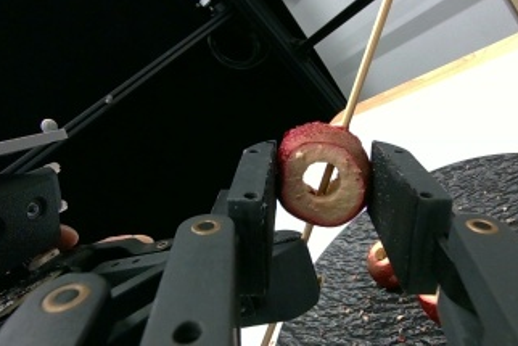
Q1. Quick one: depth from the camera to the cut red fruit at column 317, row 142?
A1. Seen from the camera, the cut red fruit at column 317, row 142 lies at a depth of 10.2 cm.

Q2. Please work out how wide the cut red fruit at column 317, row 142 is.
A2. The cut red fruit at column 317, row 142 is roughly 2.6 cm across.

